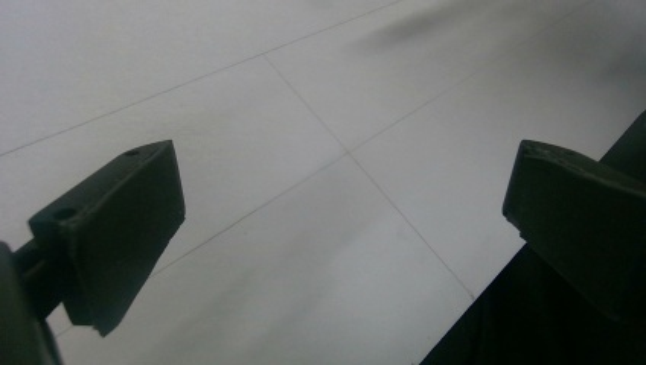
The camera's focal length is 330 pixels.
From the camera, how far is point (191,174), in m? It's about 0.176m away.
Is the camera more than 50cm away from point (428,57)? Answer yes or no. no
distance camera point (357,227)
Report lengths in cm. I'd say 18.2cm.
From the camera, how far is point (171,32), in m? Close to 0.217m.
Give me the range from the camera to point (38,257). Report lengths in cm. Around 5.4cm.
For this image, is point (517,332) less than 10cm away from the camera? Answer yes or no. no
